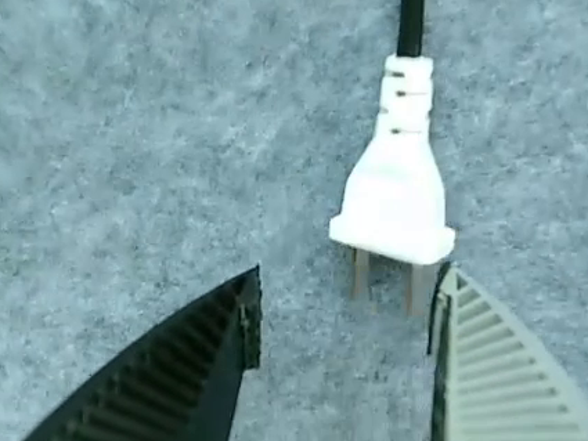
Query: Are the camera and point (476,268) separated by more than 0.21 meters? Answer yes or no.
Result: no
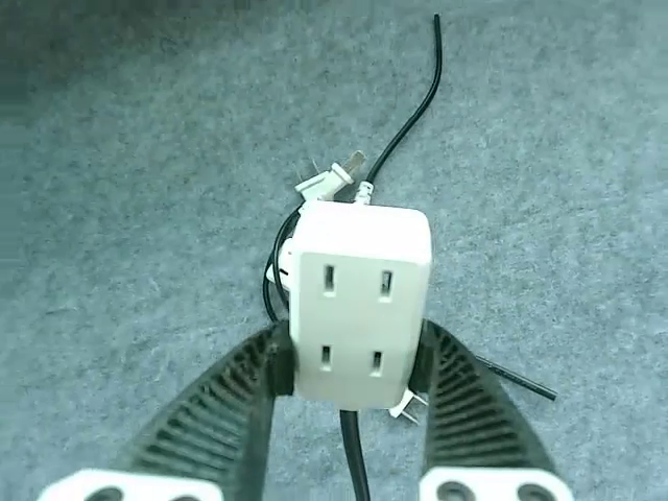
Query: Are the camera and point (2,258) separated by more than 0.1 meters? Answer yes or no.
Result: yes
